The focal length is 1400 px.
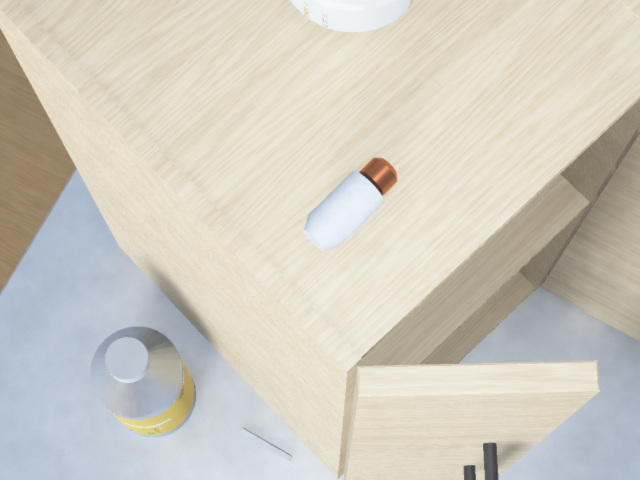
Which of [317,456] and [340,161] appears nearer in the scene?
[340,161]

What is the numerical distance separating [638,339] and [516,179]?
51.5cm

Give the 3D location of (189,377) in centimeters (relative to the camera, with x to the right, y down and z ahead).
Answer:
(-10.1, 10.7, 108.3)

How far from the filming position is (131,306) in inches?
45.34

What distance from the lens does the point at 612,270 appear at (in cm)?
102.0

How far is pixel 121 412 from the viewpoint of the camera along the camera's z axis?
100.9 centimetres

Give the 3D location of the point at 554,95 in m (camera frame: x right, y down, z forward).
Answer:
(0.113, -0.070, 0.673)

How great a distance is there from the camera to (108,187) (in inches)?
34.98

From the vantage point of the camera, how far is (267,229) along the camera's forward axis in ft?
2.15

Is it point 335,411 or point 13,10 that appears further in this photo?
point 335,411

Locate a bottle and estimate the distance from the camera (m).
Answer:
(143,381), 0.988 m

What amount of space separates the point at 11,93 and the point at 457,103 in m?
1.37

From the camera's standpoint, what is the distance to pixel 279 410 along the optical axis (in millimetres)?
1079

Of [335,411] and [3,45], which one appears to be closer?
[335,411]

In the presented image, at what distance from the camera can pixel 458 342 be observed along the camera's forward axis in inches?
44.63

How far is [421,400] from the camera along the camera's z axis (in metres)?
0.65

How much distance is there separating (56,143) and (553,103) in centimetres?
133.9

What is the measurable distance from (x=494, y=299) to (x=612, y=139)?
0.35 meters
